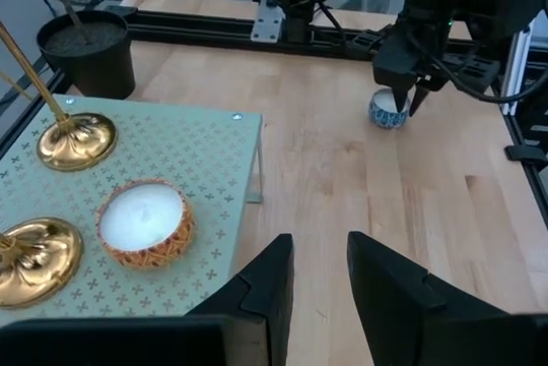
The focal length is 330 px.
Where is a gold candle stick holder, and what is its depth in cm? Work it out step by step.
Location: (27, 263)
Edge pixels: (12, 307), (22, 222)
Size in the image = sqrt((22 - 12)^2 + (307 - 222)^2) = 86 px
Physical size: about 6.0 cm
Depth = focal length * physical size / size in the image = 330 * 6.0 / 86 = 23.0 cm
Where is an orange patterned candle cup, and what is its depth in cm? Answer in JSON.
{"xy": [145, 217], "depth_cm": 22.0}
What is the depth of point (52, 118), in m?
0.310
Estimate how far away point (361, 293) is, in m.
0.091
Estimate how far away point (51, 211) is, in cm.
25.5
